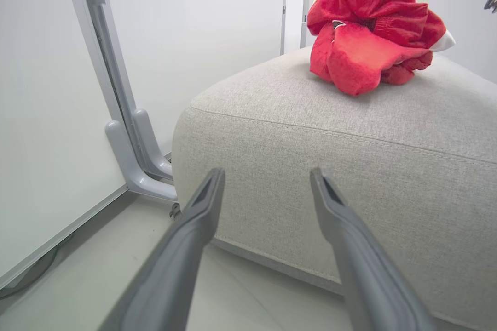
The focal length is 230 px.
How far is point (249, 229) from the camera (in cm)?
33.5
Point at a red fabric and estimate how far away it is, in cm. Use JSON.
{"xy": [369, 52], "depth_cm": 26.2}
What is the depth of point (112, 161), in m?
0.51
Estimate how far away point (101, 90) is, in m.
0.46
